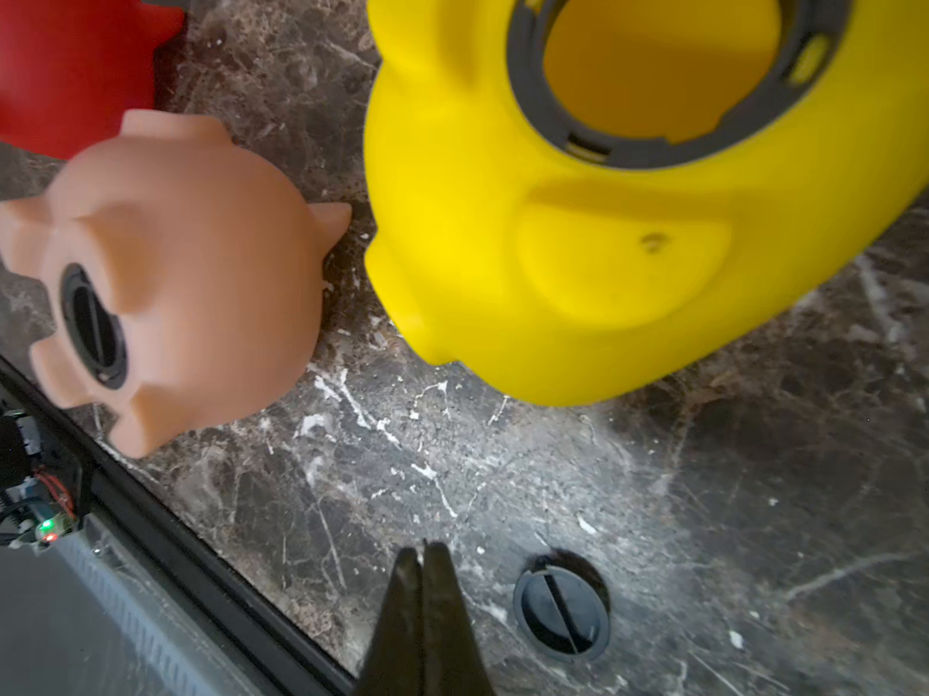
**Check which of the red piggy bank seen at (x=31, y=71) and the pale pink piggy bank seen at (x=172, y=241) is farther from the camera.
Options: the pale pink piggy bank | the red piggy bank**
the red piggy bank

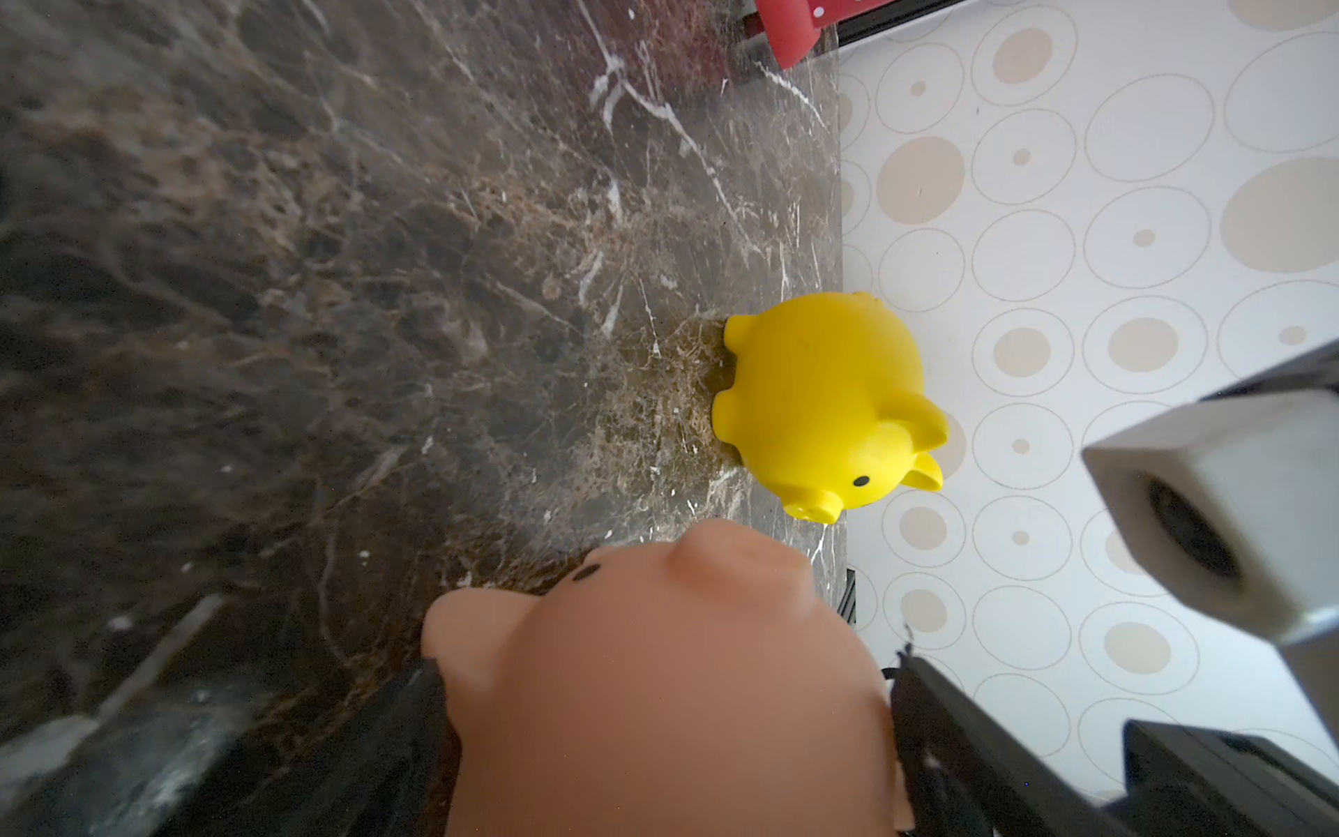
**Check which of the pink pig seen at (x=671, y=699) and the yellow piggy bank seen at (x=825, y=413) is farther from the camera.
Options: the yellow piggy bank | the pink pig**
the yellow piggy bank

